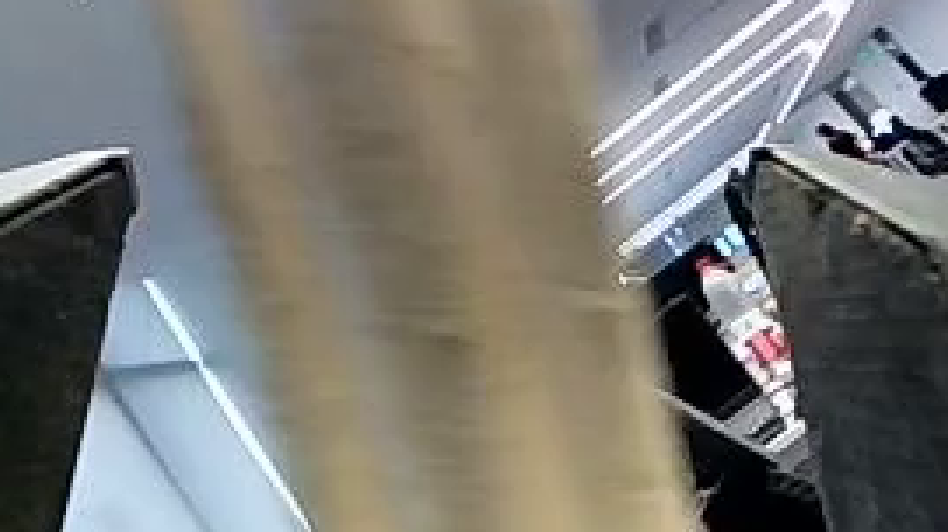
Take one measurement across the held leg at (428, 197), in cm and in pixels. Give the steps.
Real size ≈ 3.3 cm
Edges: (236, 256), (594, 147)
Apparent size = √((594 − 236)² + (256 − 147)²) = 374 px
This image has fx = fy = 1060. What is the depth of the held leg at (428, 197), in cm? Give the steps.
Depth = focal length × real size / apparent size = 1060 × 3.3 / 374 = 9.4 cm
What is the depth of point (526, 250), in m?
0.091
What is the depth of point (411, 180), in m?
0.091
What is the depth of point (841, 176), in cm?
8.8
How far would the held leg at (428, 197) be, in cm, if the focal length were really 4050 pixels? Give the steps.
Depth = focal length × real size / apparent size = 4050 × 3.3 / 374 = 35.7 cm
